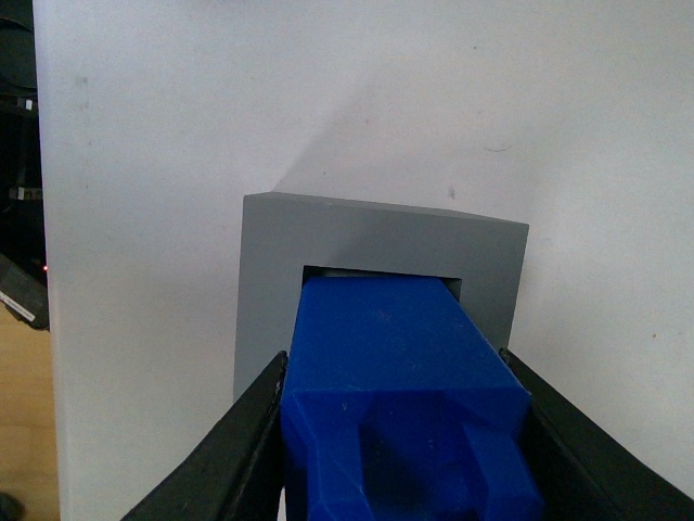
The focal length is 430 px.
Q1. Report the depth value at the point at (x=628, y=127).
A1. about 0.221 m

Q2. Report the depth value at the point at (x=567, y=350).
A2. about 0.236 m

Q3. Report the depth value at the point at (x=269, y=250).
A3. about 0.132 m

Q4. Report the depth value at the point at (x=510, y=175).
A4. about 0.218 m

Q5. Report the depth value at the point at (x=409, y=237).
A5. about 0.133 m

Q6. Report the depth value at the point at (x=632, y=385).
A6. about 0.244 m

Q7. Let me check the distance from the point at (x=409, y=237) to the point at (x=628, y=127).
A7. about 0.166 m

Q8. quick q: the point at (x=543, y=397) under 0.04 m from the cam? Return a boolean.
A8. false

